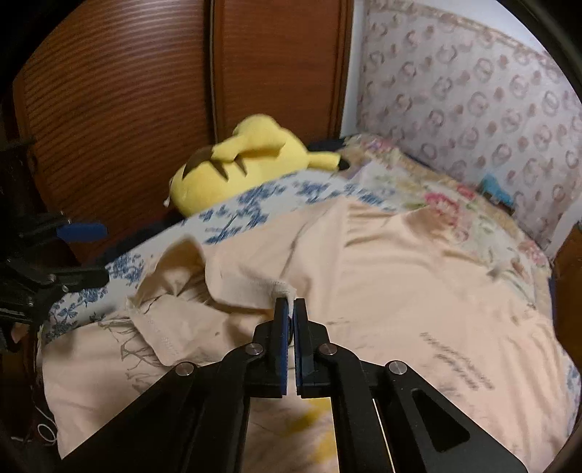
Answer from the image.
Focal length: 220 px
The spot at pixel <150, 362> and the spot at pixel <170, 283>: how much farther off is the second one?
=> 4.6 centimeters.
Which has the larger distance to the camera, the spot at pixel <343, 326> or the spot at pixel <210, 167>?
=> The spot at pixel <210, 167>.
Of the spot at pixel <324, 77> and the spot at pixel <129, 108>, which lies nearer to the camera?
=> The spot at pixel <129, 108>.
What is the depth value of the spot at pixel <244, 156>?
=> 52.2 centimeters.
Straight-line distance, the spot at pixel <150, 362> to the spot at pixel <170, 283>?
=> 7.1 centimeters.
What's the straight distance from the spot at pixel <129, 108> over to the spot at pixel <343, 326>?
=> 75.9 centimeters.
